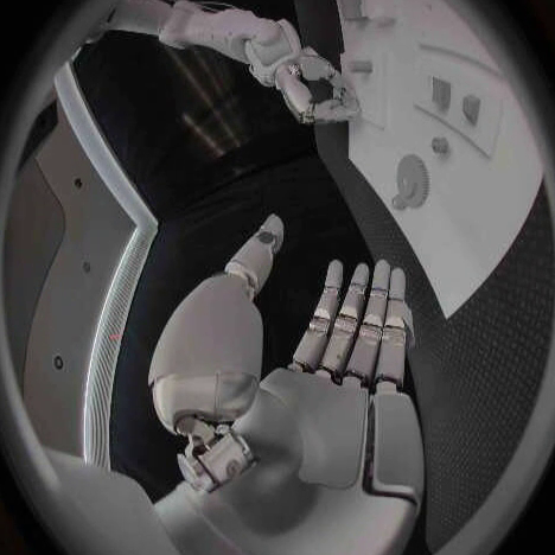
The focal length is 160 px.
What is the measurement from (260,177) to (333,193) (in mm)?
691

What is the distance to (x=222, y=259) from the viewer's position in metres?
1.060

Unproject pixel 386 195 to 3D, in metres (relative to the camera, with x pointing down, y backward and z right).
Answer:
(-0.137, -0.268, 0.222)

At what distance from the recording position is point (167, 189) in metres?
1.316

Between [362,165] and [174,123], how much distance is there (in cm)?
135.3

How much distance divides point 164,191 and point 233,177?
0.750 m

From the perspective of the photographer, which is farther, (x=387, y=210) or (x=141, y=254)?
(x=141, y=254)

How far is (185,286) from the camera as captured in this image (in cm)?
106.2

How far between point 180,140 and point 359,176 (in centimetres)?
137.0

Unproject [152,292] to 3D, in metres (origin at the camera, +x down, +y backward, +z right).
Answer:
(0.104, -1.167, -1.107)

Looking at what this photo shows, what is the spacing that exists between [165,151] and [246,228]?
3.114 feet

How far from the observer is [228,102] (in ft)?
2.792

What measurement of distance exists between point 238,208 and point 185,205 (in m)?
0.765

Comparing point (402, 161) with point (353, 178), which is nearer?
point (402, 161)

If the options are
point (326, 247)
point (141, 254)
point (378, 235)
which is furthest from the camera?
point (141, 254)

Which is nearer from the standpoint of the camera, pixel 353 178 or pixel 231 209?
pixel 353 178

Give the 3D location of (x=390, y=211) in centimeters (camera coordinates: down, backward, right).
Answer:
(-10.9, -26.8, 23.1)

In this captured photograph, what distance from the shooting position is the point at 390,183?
9.34 inches

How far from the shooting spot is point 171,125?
0.871 m

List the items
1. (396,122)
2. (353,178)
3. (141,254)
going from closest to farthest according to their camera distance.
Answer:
1. (396,122)
2. (353,178)
3. (141,254)

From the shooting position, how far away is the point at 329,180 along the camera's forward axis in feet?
3.571

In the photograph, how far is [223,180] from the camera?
1.387 meters

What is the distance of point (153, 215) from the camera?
1.510 metres
